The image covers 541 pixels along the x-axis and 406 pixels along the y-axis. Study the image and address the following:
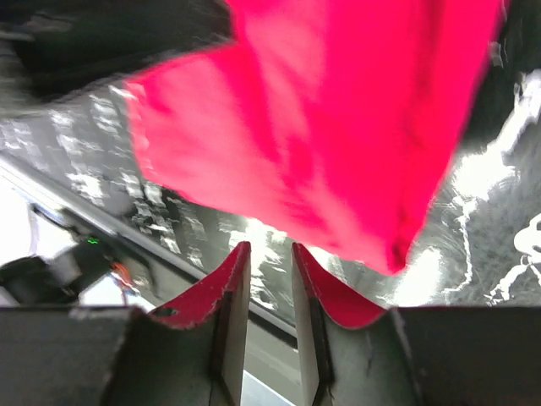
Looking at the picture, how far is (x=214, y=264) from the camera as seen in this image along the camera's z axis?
0.34 metres

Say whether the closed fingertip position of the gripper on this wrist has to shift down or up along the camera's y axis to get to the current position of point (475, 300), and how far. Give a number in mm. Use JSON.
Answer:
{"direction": "down", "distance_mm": 35}

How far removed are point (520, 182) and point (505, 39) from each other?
6.0 centimetres

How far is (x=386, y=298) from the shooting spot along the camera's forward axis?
0.23 m

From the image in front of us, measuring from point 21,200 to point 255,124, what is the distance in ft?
2.20

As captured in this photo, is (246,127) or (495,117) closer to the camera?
(495,117)

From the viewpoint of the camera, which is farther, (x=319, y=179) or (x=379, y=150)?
(x=319, y=179)

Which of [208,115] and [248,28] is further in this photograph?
[208,115]

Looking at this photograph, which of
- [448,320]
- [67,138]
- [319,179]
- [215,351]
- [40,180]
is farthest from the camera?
[40,180]

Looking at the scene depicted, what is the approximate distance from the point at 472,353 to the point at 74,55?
0.13 meters

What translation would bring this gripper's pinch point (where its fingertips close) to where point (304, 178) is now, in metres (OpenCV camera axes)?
(0.017, -0.033, 0.018)

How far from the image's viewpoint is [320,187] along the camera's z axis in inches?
6.50

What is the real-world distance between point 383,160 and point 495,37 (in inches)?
2.35

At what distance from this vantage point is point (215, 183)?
208mm

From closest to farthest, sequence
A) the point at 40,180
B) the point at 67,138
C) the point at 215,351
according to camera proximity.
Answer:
1. the point at 215,351
2. the point at 67,138
3. the point at 40,180

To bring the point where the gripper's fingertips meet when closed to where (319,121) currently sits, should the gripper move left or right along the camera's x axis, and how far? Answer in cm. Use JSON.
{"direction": "right", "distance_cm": 2.1}

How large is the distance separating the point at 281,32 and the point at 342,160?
2.33 inches

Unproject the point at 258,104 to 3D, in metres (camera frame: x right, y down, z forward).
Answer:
(-0.008, -0.050, 0.162)

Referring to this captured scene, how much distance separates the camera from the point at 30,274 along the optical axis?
393mm

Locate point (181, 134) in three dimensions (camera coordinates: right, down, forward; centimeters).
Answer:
(-5.9, -4.6, 21.1)

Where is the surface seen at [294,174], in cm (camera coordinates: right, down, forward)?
(1.1, -1.6, 16.9)

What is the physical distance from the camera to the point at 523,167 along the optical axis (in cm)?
14.0

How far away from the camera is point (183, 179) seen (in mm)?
227

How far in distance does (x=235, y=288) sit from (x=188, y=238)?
255 mm

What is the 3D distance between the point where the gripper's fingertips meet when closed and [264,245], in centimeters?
12.5

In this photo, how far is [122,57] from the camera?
0.365ft

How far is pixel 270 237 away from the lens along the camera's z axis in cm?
26.2
